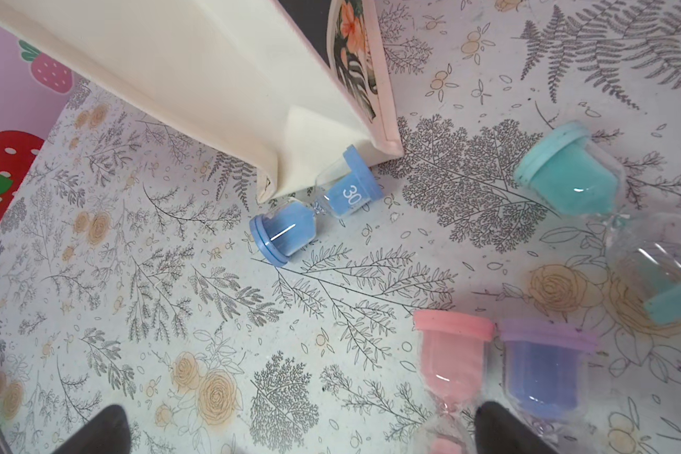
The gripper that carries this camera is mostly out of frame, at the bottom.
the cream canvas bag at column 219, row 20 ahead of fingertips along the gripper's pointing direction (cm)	15.7
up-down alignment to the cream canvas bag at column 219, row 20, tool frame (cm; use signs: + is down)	-9.6
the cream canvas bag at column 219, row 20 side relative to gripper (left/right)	left
